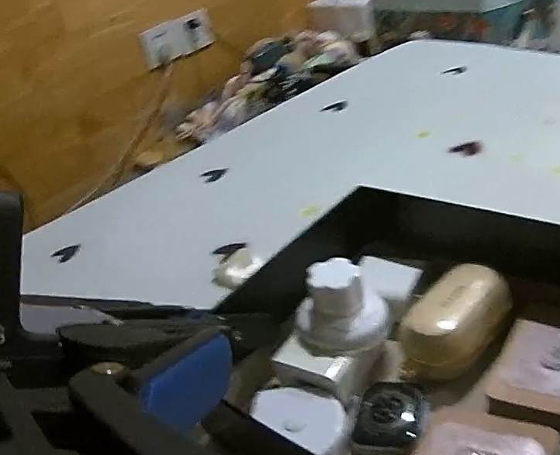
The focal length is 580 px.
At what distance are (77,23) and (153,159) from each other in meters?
0.332

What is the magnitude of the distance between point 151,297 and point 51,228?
199mm

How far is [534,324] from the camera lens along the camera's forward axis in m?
0.286

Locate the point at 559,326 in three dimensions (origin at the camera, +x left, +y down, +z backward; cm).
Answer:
(-14.6, 5.5, -27.9)

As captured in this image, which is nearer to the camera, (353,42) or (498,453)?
(498,453)

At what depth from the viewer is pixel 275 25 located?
135.5cm

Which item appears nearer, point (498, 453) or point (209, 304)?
point (498, 453)

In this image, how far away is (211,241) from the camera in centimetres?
49.8

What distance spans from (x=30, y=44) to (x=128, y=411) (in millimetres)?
1155

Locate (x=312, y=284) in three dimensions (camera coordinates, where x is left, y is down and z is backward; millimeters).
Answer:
(-17, 30, -301)

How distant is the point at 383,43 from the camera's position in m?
1.252

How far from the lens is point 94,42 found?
3.701 feet

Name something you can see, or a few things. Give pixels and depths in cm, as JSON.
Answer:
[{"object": "white round disc", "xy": [297, 418], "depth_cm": 28.6}]

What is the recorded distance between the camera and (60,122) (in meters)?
1.136

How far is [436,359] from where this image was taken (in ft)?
0.917

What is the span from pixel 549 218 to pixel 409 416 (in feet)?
0.665

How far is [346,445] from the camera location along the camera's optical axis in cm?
27.7

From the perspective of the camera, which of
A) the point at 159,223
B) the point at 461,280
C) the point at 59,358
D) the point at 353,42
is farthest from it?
the point at 353,42
